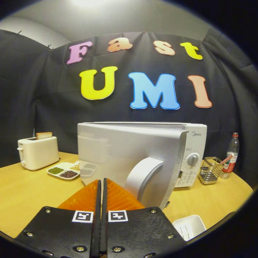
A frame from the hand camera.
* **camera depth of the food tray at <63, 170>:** 41.5 cm
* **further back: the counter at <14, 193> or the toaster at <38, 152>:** the toaster
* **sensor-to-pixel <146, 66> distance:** 75.4 cm
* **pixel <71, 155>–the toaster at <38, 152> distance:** 30.3 cm
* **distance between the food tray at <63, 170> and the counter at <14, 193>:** 25.5 cm
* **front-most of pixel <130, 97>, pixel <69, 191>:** pixel <69, 191>
